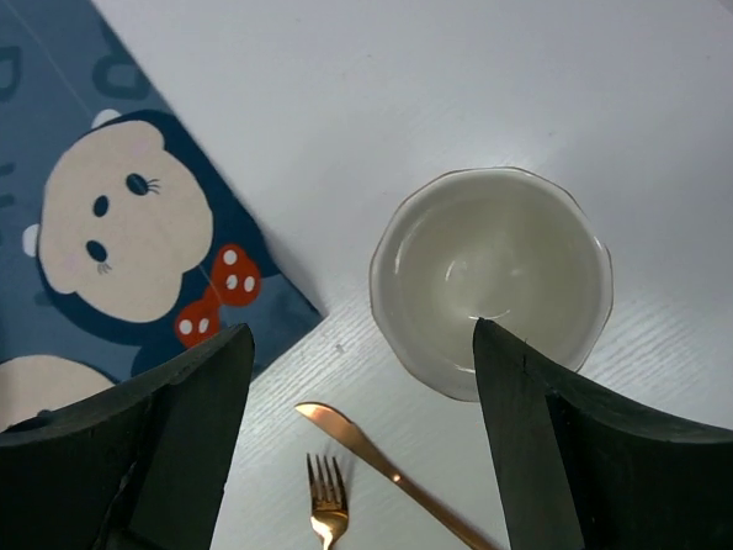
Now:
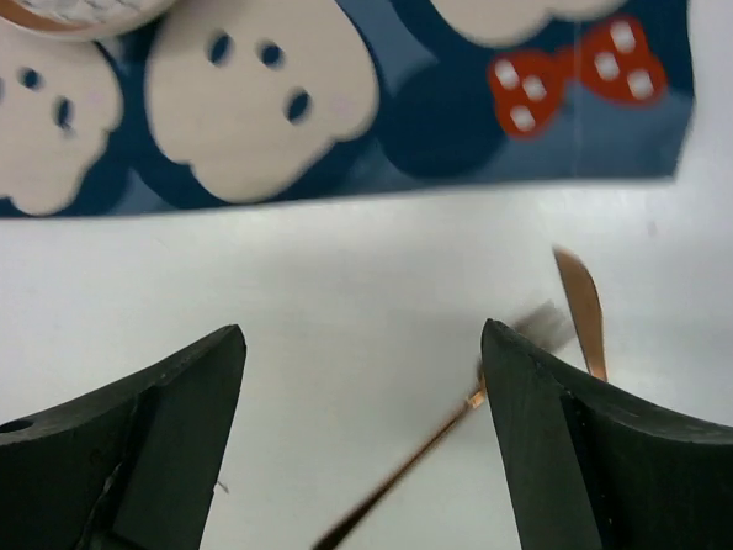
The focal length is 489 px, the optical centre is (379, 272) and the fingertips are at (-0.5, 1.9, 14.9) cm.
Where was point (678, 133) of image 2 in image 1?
[293, 295]
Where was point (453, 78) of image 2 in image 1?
[159, 350]
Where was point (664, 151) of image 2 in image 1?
[292, 310]
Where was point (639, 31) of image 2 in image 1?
[238, 248]
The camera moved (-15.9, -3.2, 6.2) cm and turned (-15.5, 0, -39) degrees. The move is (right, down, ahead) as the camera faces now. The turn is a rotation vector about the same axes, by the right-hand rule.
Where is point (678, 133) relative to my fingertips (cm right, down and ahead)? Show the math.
Match in image 1: (293, 295)
Lens distortion: small
With the camera's turn undone = (293, 295) rotated by (15.5, 0, 39) degrees = (339, 109)
Parallax in x = 339 - 678 = -339 px
Pixels from centre = 339 - 379 = -40 px
Depth = (focal length * move right - pixels from centre * move ahead) / parallax = (489 * (-15.9) - (-40) * 6.2) / (-339) = (-7775.1 - (-248)) / (-339) = -7527.1 / (-339) = 22.2 cm
Right of the camera ≈ 13.8 cm
Down from the camera ≈ -6.4 cm
Offset = (right, down, depth) - fingertips = (13.8, -6.4, 22.2) - (-0.5, 1.9, 14.9) = (14.3, -8.3, 7.3) cm
Between the fingers? no
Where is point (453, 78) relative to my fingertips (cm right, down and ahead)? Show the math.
Match in image 1: (159, 350)
Lens distortion: small
With the camera's turn undone = (159, 350) rotated by (15.5, 0, 39) degrees = (196, 65)
Parallax in x = 196 - 453 = -257 px
Pixels from centre = 196 - 379 = -183 px
Depth = (focal length * move right - pixels from centre * move ahead) / parallax = (489 * (-15.9) - (-183) * 6.2) / (-257) = (-7775.1 - (-1134.6)) / (-257) = -6640.5 / (-257) = 25.8 cm
Right of the camera = (x - centre x) * depth / focal length = (453 - 379) * 25.8 / 489 = 3.9 cm
Down from the camera = (y - centre y) * depth / focal length = (78 - 272) * 25.8 / 489 = -10.2 cm
Offset = (right, down, depth) - fingertips = (3.9, -10.2, 25.8) - (-0.5, 1.9, 14.9) = (4.4, -12.1, 10.9) cm
Between the fingers? no
